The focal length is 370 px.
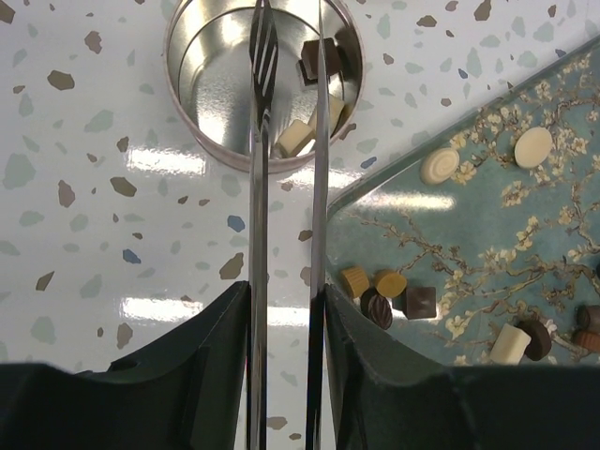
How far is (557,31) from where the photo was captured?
0.348 metres

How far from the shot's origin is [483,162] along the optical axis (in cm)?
33.2

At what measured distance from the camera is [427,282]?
0.325 m

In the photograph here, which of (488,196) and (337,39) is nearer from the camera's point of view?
(337,39)

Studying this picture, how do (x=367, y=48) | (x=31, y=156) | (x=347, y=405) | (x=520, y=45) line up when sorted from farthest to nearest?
(x=520, y=45) → (x=367, y=48) → (x=31, y=156) → (x=347, y=405)

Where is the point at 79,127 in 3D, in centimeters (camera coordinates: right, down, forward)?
(-17.5, -7.7, 27.9)

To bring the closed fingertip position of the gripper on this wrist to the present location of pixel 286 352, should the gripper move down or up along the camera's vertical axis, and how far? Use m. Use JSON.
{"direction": "down", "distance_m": 0.082}

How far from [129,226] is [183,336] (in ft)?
0.750

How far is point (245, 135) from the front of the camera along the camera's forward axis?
11.77 inches

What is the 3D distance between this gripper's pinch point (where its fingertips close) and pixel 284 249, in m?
0.161

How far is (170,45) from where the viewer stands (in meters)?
0.237

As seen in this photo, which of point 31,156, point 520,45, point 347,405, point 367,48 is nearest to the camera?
point 347,405

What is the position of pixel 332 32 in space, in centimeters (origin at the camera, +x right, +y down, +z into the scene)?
(2.0, -14.9, 27.7)

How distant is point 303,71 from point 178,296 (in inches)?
8.17

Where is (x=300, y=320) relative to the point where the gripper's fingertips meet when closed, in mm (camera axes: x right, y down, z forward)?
(3, 54, 165)

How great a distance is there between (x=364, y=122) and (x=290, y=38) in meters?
0.092

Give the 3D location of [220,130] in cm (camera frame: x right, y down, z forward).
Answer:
(-6.9, -7.8, 29.5)

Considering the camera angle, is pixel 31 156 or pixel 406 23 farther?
pixel 406 23

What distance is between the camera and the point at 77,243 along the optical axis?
11.06 inches

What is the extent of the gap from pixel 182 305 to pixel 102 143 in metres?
0.141

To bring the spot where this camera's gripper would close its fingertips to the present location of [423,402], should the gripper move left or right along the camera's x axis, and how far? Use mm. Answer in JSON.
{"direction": "right", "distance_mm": 20}

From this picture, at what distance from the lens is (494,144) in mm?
334

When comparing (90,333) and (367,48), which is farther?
(367,48)

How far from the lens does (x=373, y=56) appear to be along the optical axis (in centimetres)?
31.8

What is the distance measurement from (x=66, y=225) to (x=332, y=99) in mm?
229

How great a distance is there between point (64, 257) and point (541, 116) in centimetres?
43.3

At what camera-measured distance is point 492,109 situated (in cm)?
32.9
